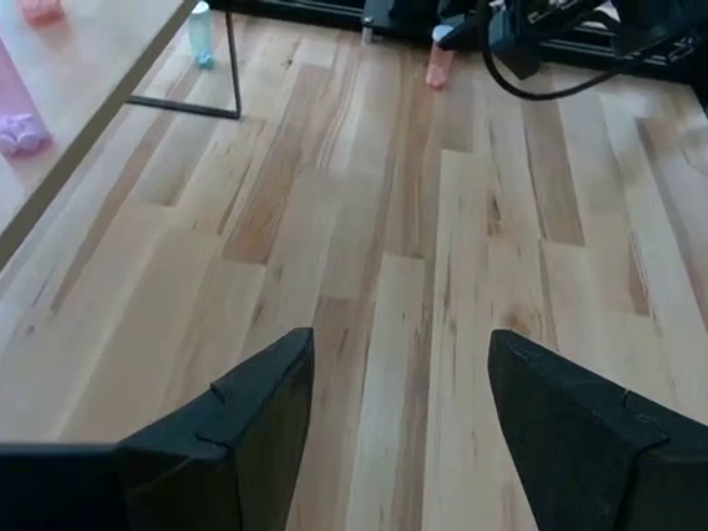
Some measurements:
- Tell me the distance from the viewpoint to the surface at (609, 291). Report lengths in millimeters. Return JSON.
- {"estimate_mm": 389}
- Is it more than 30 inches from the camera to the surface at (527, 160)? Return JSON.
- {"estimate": false}
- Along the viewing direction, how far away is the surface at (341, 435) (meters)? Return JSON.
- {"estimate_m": 0.307}
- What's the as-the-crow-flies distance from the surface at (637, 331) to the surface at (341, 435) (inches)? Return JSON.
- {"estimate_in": 9.7}
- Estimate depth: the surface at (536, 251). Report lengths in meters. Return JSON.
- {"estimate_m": 0.409}
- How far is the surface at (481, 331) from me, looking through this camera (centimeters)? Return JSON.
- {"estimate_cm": 35.9}
